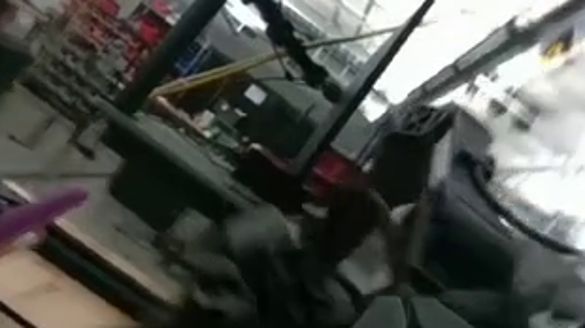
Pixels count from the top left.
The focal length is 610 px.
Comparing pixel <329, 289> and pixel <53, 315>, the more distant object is pixel <53, 315>.
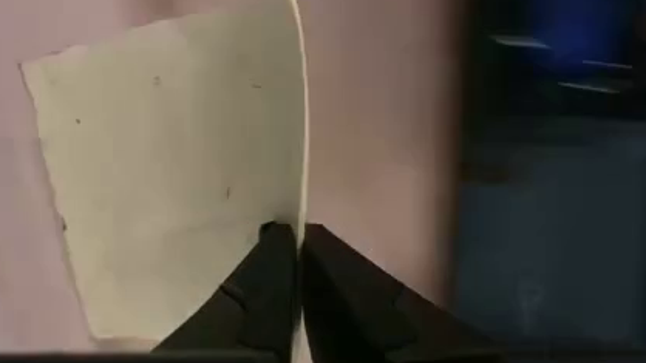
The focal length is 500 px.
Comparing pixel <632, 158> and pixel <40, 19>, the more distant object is pixel <632, 158>.
